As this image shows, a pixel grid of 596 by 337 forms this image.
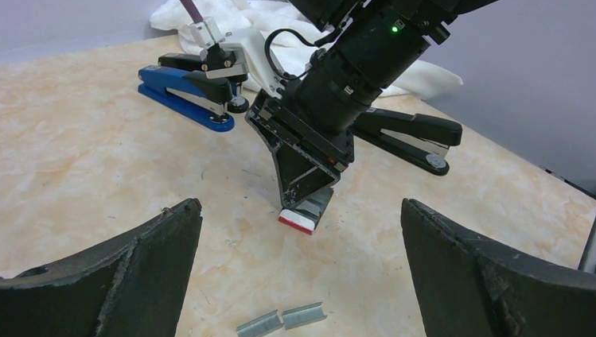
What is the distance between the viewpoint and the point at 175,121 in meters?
0.454

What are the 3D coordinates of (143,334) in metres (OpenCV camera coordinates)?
(-0.043, 0.046, 0.096)

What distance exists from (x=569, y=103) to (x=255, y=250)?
1.781 feet

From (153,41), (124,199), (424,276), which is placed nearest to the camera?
(424,276)

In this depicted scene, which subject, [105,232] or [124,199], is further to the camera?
[124,199]

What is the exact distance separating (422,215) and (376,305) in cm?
22.0

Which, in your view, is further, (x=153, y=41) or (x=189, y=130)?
(x=153, y=41)

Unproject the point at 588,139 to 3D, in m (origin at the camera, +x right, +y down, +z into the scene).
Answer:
(0.462, -0.046, 0.537)

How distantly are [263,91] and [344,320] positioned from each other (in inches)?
8.21

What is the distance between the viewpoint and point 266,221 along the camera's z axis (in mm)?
361

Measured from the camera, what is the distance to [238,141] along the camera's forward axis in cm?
44.6

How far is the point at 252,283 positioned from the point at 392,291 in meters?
0.133

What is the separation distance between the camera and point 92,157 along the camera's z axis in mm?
383

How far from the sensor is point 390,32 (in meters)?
0.236

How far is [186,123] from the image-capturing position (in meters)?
0.455

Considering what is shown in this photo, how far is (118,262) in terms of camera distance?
0.082 meters

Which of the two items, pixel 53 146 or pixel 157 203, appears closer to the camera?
pixel 157 203

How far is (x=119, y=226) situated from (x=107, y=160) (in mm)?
95

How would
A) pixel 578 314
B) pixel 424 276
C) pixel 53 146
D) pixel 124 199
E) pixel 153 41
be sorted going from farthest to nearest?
pixel 153 41 → pixel 53 146 → pixel 124 199 → pixel 424 276 → pixel 578 314

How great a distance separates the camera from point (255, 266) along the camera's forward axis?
0.321 meters

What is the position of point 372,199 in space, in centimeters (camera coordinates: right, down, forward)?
(8.9, 3.7, 41.3)

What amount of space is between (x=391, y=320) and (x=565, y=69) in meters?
0.488

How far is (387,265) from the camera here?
0.348 meters
